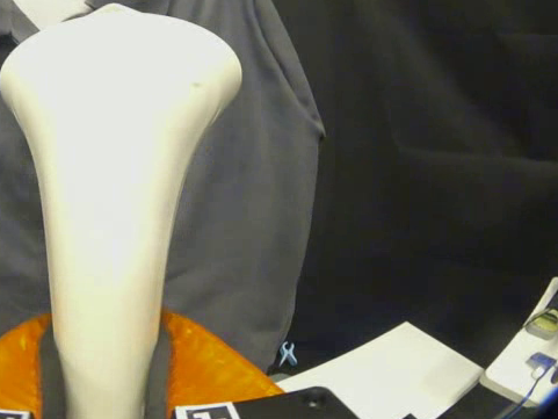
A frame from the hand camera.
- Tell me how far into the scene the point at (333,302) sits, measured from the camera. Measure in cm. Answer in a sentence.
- The point at (333,302) appears at a camera distance of 144.5 cm.
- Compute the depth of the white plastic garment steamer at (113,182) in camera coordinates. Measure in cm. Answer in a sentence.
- Relative to the camera, the white plastic garment steamer at (113,182) sits at a depth of 10.4 cm.
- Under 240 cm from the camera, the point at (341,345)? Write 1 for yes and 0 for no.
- 1
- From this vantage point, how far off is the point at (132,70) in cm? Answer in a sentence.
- Measured from the camera, the point at (132,70) is 11.0 cm away.
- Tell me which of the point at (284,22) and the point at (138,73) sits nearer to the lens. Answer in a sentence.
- Measured from the camera, the closer of the point at (284,22) and the point at (138,73) is the point at (138,73).
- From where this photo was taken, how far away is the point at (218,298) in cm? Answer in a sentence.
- The estimated depth of the point at (218,298) from the camera is 37.1 cm.
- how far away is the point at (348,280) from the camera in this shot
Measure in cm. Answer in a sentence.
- The camera sees the point at (348,280) at a depth of 139.4 cm.
